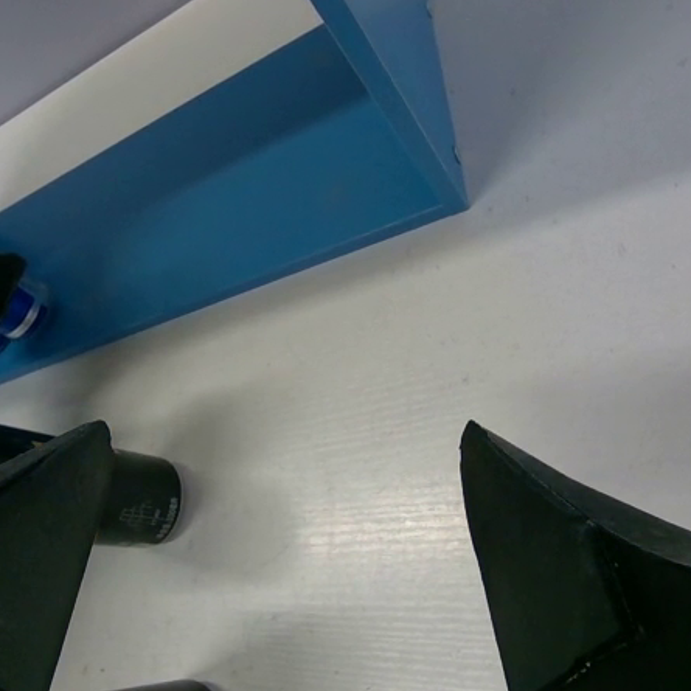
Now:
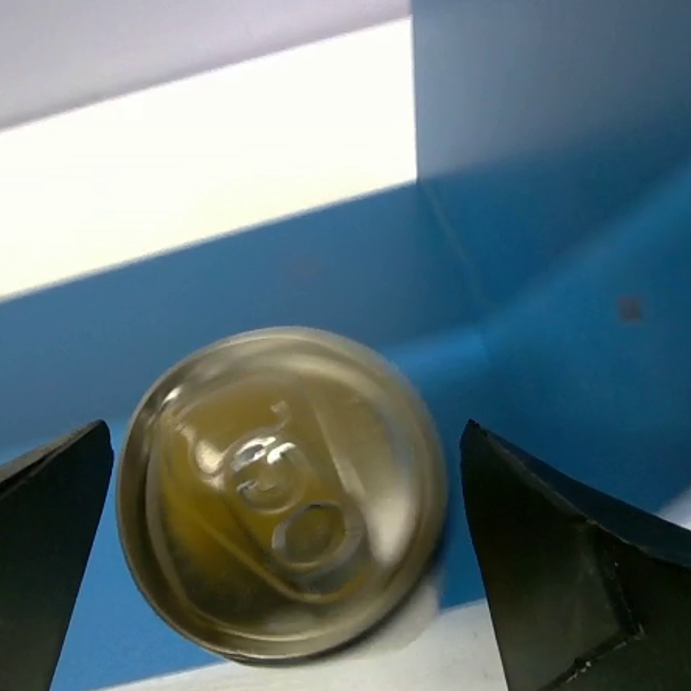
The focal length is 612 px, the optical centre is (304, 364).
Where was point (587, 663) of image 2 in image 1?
on the gripper
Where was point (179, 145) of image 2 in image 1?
out of view
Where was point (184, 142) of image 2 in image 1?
out of view
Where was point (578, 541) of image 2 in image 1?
on the gripper
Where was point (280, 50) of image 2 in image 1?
out of view
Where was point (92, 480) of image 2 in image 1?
on the gripper
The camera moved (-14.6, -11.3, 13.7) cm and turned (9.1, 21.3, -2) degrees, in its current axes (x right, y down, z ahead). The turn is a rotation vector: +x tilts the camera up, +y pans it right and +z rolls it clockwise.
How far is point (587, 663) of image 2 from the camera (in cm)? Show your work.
Same point in image 1: it moves with the camera, so can't triangulate
Estimated depth ≈ 8.0 cm
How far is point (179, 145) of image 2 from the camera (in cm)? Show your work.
Same point in image 1: out of view, so can't triangulate
Estimated depth ≈ 38.9 cm
